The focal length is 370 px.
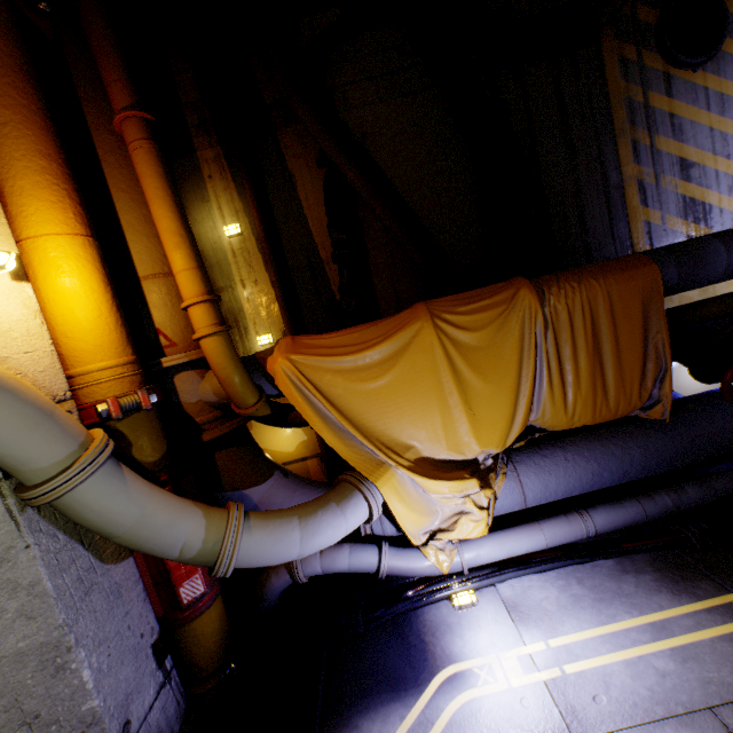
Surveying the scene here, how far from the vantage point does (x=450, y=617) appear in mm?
2965

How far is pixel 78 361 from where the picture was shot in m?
2.56

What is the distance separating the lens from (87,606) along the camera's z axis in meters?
2.19

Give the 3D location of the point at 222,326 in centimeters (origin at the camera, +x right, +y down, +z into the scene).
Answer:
(-118, -33, 302)

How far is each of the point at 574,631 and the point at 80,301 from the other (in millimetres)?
4176

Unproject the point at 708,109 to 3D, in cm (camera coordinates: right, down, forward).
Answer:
(413, -310, 443)

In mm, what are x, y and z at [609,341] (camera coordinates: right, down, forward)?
(2327, -235, 3504)

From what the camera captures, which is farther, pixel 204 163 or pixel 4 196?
pixel 204 163

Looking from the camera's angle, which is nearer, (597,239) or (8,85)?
(8,85)

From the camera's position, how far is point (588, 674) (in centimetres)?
231

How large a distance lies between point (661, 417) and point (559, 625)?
2.28 m

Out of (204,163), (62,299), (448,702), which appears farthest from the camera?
(204,163)

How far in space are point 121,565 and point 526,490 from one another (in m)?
3.45

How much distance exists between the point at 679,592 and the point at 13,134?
5.59 meters

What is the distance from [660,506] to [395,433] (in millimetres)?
2417

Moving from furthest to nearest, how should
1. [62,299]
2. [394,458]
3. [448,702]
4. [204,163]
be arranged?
[204,163]
[394,458]
[62,299]
[448,702]

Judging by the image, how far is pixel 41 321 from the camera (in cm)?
239

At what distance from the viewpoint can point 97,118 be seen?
3.12 meters

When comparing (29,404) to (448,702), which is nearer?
(29,404)

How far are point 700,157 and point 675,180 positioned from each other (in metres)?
0.39

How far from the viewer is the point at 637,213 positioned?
4562mm

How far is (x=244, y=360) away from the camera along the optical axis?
358 cm

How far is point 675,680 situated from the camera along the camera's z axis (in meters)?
2.15
